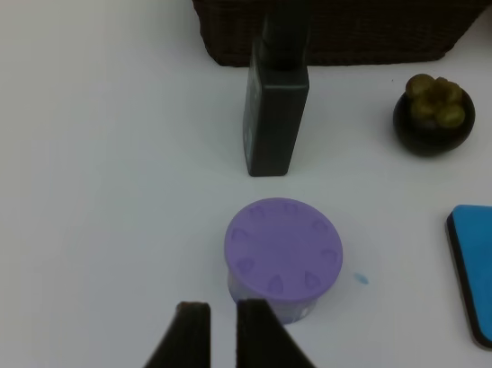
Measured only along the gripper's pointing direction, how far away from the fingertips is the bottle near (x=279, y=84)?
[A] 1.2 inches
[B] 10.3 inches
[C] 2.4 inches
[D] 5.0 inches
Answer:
[B] 10.3 inches
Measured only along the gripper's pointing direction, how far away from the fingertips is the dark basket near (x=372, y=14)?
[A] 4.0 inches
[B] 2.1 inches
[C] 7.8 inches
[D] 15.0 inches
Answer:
[D] 15.0 inches
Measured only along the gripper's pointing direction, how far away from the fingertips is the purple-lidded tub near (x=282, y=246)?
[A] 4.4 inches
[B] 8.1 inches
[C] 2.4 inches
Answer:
[B] 8.1 inches
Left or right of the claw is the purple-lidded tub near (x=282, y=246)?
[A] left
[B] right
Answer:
[B] right
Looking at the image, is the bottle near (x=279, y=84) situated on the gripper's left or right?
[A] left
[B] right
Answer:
[B] right
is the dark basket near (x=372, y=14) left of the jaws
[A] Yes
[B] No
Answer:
[B] No
